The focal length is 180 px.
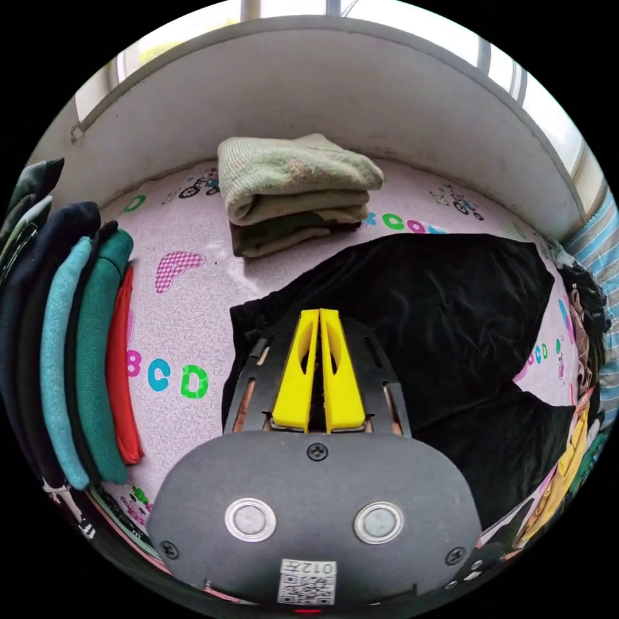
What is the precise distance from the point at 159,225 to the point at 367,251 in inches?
17.04

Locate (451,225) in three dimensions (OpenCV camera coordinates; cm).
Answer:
(31.5, -20.0, 31.1)

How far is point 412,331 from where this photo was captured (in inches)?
7.77

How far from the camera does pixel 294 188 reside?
0.18 m

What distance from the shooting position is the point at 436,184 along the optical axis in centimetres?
38.8

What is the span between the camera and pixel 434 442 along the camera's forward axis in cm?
14.7

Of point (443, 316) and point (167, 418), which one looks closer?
point (167, 418)

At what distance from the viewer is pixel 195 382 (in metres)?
0.18

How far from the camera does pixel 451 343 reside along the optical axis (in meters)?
0.20

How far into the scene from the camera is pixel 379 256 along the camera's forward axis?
226 millimetres

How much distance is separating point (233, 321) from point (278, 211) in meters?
0.14

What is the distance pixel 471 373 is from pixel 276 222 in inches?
12.81

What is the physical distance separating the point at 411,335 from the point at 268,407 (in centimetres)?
18.8

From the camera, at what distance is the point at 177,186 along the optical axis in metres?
0.35

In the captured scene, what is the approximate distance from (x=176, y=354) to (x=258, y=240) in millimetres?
184

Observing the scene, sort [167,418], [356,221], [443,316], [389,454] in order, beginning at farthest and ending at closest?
[356,221] > [443,316] > [167,418] > [389,454]

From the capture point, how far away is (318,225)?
238 mm

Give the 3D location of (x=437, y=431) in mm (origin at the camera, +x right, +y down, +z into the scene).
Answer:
(143, 135, 152)

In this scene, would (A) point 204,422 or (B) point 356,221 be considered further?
(B) point 356,221

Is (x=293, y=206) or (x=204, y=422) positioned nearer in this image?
(x=204, y=422)

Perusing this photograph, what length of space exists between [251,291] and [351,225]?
182 millimetres

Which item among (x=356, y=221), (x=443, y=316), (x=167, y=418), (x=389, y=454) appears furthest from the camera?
(x=356, y=221)

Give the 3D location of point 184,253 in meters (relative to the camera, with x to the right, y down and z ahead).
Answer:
(-0.220, -0.102, 0.255)
